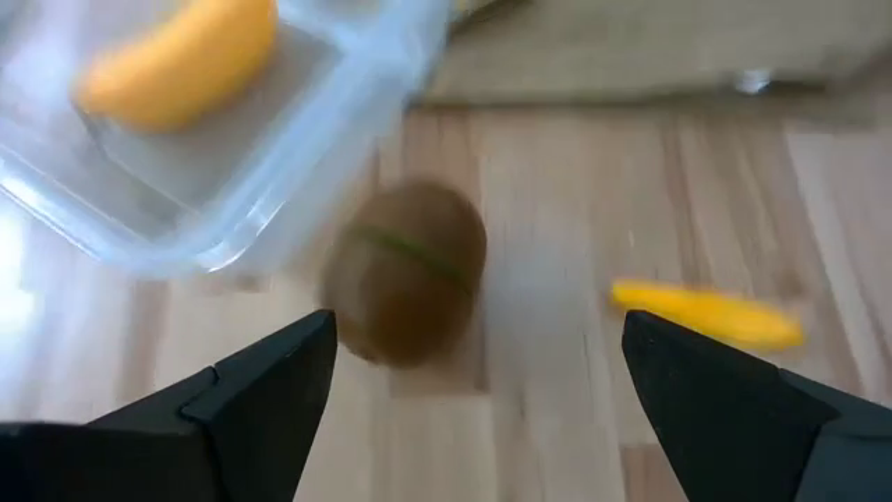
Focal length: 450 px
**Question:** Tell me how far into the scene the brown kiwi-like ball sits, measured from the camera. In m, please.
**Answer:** Roughly 0.140m.

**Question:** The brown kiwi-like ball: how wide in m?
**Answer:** Roughly 0.051m.

